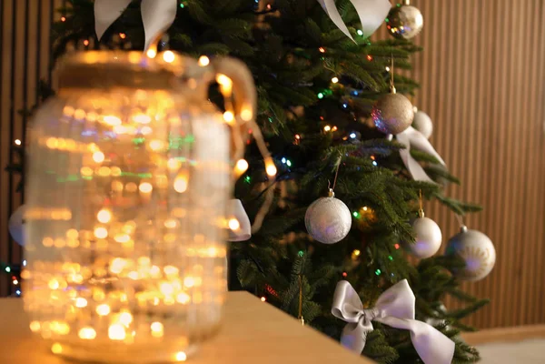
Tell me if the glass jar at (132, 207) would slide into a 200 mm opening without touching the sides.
yes
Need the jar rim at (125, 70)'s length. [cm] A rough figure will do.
11 cm or so.
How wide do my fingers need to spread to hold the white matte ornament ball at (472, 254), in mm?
Maybe 66 mm.
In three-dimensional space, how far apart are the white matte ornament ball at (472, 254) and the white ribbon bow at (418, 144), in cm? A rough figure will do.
Roughly 17 cm.
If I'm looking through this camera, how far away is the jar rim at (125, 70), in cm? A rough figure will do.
Roughly 65 cm.
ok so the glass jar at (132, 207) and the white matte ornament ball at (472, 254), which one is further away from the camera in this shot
Farther: the white matte ornament ball
